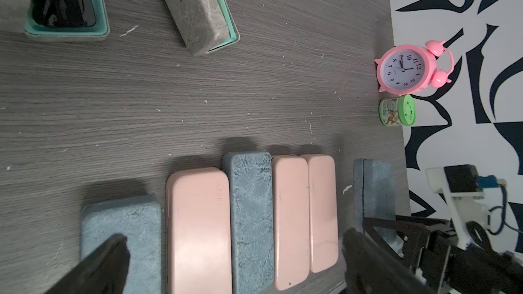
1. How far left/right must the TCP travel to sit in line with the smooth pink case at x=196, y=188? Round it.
For the smooth pink case at x=196, y=188: 4 cm to the left.
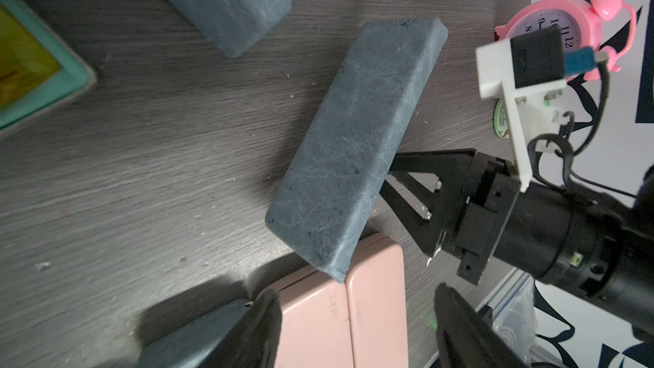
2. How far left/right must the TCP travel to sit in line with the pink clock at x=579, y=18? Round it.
For the pink clock at x=579, y=18: 26 cm to the right.
